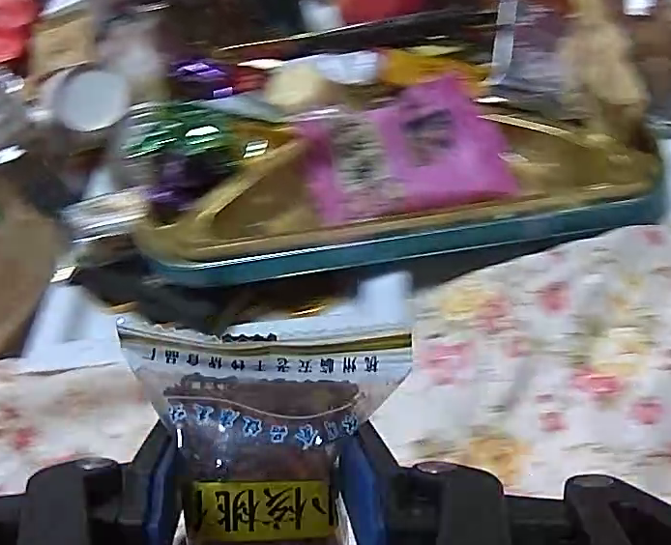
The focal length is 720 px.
### Please report the distance between the lens and point (57,444). Answer in a sentence.
Its depth is about 38.4 centimeters.

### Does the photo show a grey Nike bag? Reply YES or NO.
NO

### Depth estimate for point (330,415), please. Tell me briefly.
Looks like 12.0 centimeters.

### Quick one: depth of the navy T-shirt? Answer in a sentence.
No navy T-shirt in view, so I can't say.

### Tell which is farther away: point (468,499) or the teal-rimmed gold tray seen at (405,244). Answer in a sentence.
I'd go with the teal-rimmed gold tray seen at (405,244).

